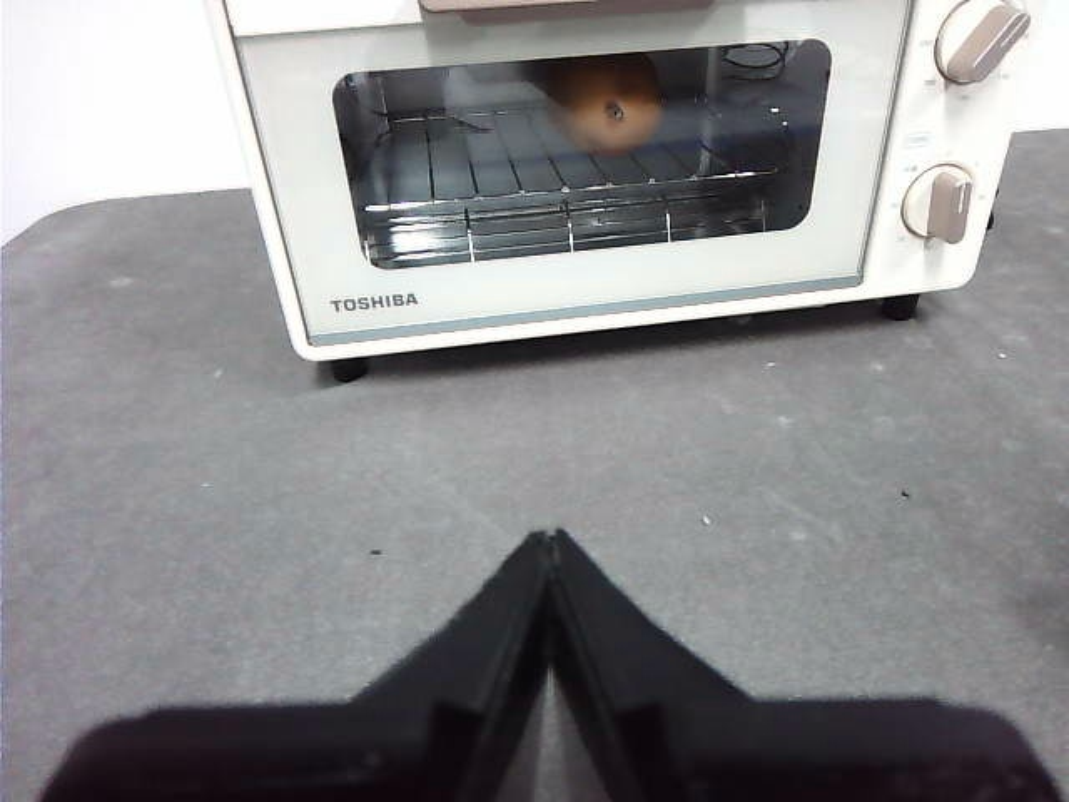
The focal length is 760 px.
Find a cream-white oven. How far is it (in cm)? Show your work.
Location: (618, 286)
Edge pixels: (253, 191), (996, 191)
Size in pixels = 996 - 253 = 743 px
Actual size ~ 35.4 cm
Depth = focal length * actual size / size in pixels = 760 * 35.4 / 743 = 36.2 cm
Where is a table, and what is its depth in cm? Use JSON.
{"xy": [167, 485], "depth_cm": 34.0}
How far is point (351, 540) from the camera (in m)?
0.303
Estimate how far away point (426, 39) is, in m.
0.310
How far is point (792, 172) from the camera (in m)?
0.368
